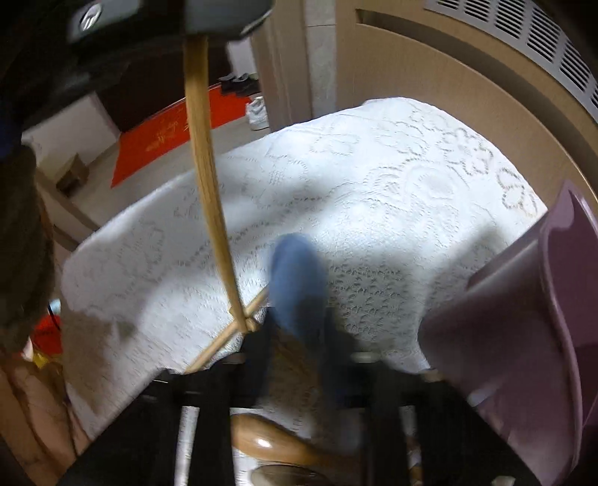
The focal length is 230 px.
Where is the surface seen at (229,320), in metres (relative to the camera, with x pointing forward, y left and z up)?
(0.138, 0.044, -0.043)

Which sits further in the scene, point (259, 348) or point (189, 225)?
point (189, 225)

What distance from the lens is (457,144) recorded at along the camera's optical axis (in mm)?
178

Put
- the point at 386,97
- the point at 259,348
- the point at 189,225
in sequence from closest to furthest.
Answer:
the point at 259,348, the point at 189,225, the point at 386,97

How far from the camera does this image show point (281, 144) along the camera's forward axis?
200 mm

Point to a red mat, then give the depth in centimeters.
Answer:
(165, 138), 108.7 centimeters

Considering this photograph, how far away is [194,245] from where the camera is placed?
0.16 meters

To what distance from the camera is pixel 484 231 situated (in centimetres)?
14.2

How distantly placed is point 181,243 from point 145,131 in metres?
1.65

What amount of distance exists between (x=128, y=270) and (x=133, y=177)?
1189mm

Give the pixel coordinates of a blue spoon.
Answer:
[299,277]

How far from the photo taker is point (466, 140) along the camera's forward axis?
174 mm

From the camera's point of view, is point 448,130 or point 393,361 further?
point 448,130

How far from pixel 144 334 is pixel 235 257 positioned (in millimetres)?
95

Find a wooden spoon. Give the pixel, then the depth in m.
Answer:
(277, 445), 0.100 m

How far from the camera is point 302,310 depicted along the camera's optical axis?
112mm

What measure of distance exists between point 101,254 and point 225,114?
49.27 inches

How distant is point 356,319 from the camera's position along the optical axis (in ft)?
0.43

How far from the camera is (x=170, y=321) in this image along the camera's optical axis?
0.14 metres

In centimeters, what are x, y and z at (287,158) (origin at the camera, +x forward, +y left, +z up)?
(19.0, 0.9, 8.4)
